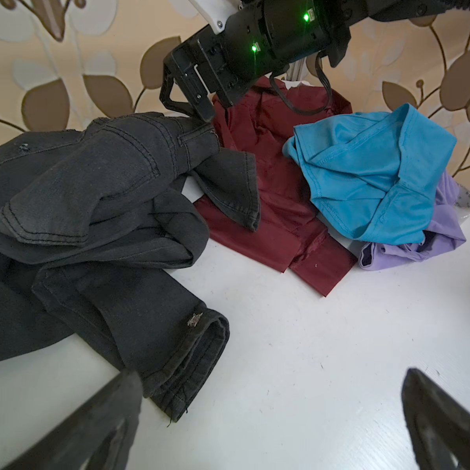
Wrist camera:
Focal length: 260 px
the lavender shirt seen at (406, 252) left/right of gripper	right
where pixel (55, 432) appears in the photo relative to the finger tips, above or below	below
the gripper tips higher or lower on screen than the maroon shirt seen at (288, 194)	lower
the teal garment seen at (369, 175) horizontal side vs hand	right
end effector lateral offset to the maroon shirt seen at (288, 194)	right 31 mm
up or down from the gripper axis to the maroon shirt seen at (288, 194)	down
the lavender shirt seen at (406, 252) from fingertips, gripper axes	right 209 mm, down 117 mm and forward 285 mm
